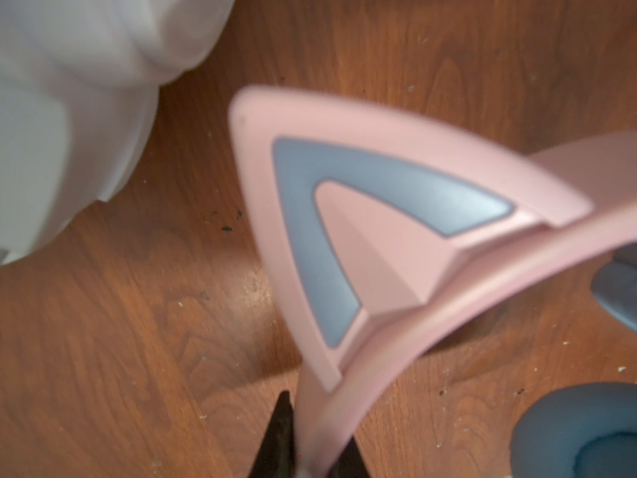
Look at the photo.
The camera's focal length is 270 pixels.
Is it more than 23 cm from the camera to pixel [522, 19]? no
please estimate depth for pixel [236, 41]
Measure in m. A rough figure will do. 0.10 m
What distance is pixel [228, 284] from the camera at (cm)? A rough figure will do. 13 cm
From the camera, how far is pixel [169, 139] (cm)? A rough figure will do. 10 cm
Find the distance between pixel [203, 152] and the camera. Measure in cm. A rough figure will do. 11 cm
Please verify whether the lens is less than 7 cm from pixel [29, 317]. no
